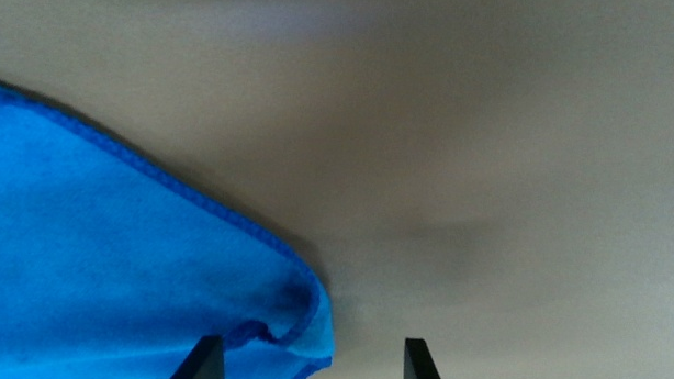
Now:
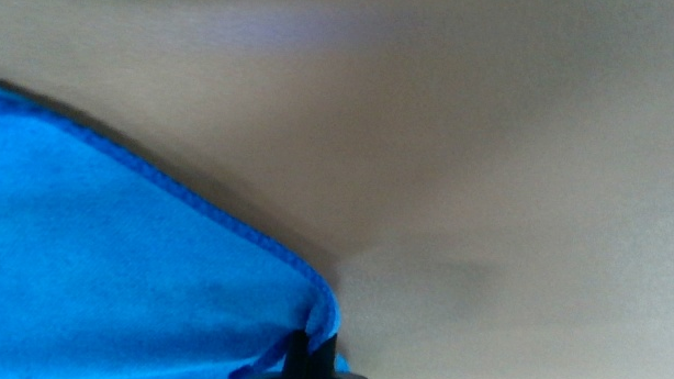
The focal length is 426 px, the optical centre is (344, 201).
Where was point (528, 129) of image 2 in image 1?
[481, 119]
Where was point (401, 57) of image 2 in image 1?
[373, 63]
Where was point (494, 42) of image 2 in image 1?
[447, 49]
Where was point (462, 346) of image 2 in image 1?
[443, 320]
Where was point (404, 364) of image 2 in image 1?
[392, 339]
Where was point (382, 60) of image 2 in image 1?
[358, 66]
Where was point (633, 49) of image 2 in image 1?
[559, 52]
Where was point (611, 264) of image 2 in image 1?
[566, 237]
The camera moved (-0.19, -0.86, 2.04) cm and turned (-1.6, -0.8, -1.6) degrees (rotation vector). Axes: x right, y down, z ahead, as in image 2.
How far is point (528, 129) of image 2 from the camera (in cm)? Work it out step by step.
Same point in image 1: (481, 119)
Lens distortion: small
Without the rotation = (481, 119) rotated by (1.6, 0.8, 1.6) degrees = (491, 110)
Shift in x = 491 - 528 = -37 px
Pixels from centre = 491 - 344 = 147 px
Depth = (focal length * move right - pixels from centre * move ahead) / shift = (426 * (-0.19) - 147 * 2.04) / (-37) = (-80.94 - 299.88) / (-37) = -380.82 / (-37) = 10.3 cm
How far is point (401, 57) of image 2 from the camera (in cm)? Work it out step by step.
Same point in image 1: (373, 63)
Lens distortion: small
Without the rotation = (373, 63) rotated by (1.6, 0.8, 1.6) degrees = (383, 51)
Shift in x = 383 - 401 = -18 px
Pixels from centre = 383 - 344 = 39 px
Depth = (focal length * move right - pixels from centre * move ahead) / shift = (426 * (-0.19) - 39 * 2.04) / (-18) = (-80.94 - 79.56) / (-18) = -160.5 / (-18) = 8.9 cm
